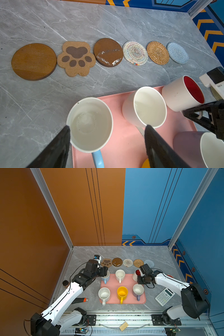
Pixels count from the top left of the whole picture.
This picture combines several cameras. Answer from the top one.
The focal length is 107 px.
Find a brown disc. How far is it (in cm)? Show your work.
Pixel: (34, 61)
Endpoints: (34, 43), (34, 80)
Span in pixels = 80 − 43 = 37 px
Actual span ≈ 11.1 cm
Distance = focal length × actual span ÷ span in pixels = 107 × 11.1 ÷ 37 = 32.1 cm
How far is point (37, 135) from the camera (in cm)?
24.8
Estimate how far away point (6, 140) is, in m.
0.232
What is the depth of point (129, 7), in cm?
53.8
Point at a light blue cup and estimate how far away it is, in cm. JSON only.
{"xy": [90, 124], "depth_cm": 28.1}
